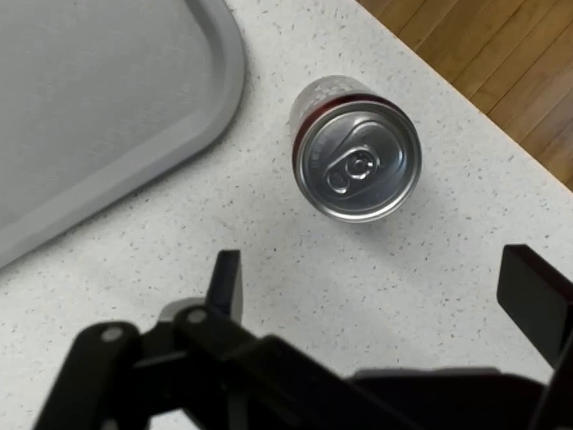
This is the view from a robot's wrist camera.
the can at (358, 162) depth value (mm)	202
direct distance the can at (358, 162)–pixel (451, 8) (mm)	971
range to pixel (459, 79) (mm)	1068
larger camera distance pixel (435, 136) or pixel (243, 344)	pixel (435, 136)
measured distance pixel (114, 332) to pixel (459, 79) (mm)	1099
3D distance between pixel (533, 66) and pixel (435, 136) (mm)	921
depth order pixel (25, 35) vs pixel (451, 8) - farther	pixel (451, 8)
